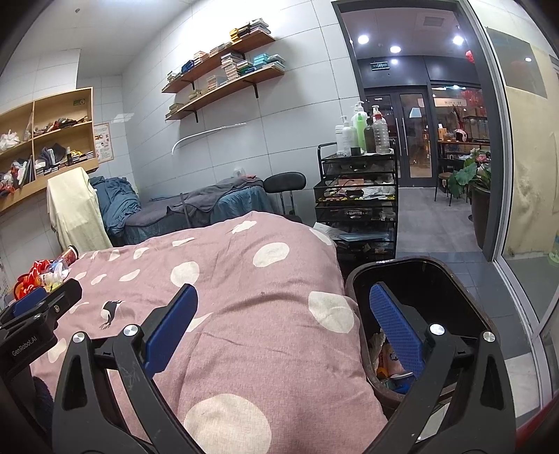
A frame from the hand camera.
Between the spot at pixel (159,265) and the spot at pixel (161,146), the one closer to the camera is the spot at pixel (159,265).
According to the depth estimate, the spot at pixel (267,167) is 5.2 ft from the camera.
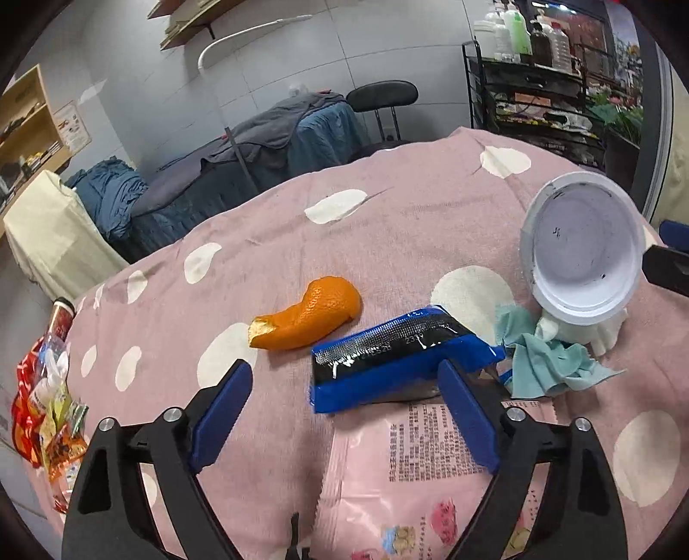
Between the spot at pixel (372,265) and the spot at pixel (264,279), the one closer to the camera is the spot at pixel (372,265).
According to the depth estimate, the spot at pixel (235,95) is 3.7 ft from the camera.
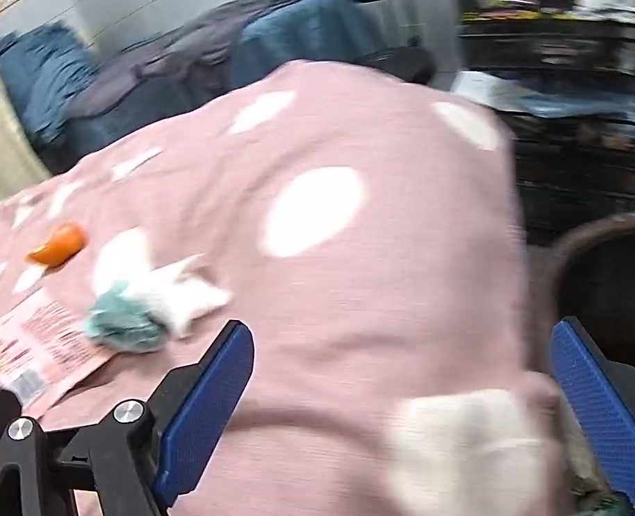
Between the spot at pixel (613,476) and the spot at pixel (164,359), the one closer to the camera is the spot at pixel (613,476).
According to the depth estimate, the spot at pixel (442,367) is 0.6 ft from the camera.
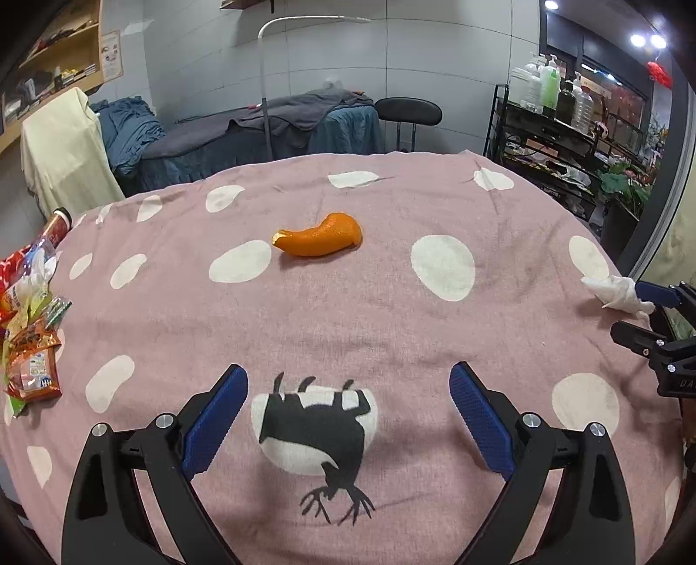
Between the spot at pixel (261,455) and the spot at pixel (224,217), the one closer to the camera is the spot at pixel (261,455).
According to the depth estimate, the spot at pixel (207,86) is 4.3 ft from the camera.
